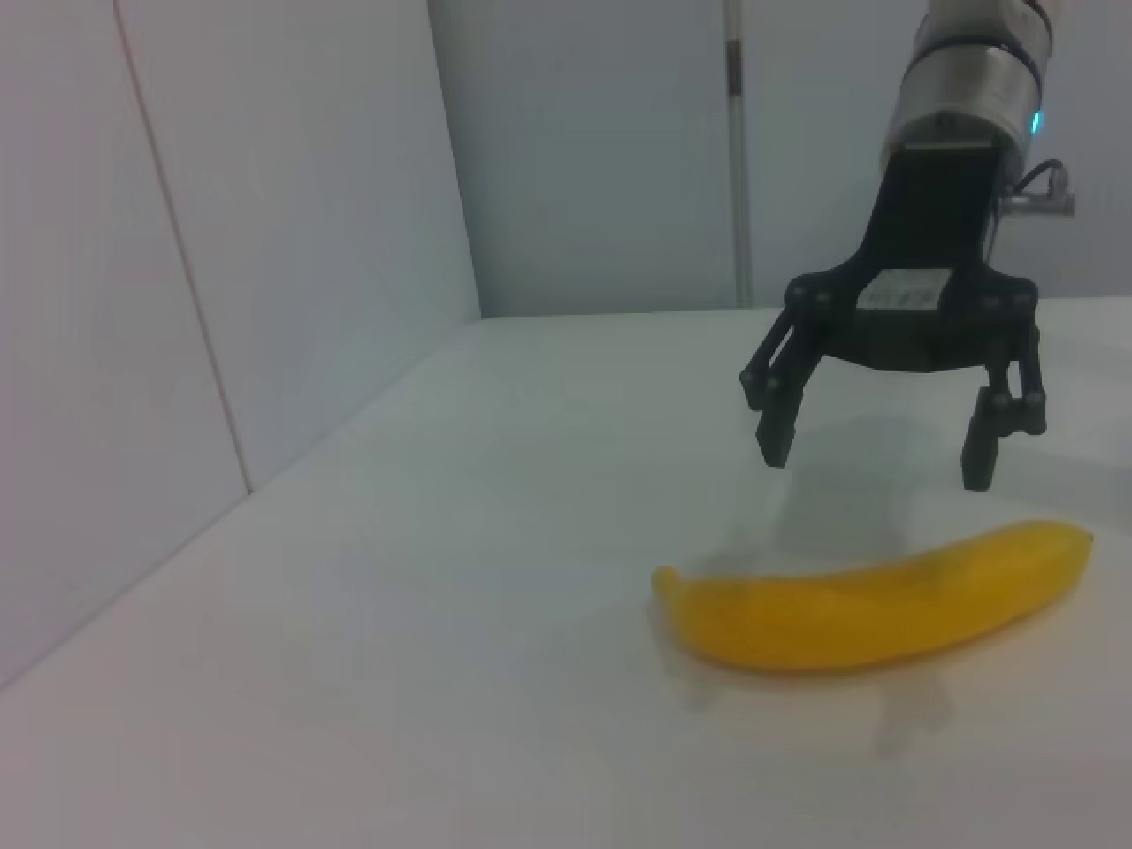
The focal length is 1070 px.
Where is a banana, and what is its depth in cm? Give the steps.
Position in the image: (867, 611)
Opposite edges: (670, 629), (1077, 578)
Span in the image = √((1077 - 670)² + (629 - 578)²) = 410 px
True span ≈ 16.7 cm
Distance = focal length · true span / span in the image = 1070 · 16.7 / 410 = 43.6 cm
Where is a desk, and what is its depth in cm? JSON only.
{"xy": [443, 671], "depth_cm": 46.7}
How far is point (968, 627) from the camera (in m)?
0.423
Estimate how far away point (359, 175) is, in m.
0.772
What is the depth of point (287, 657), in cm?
49.7
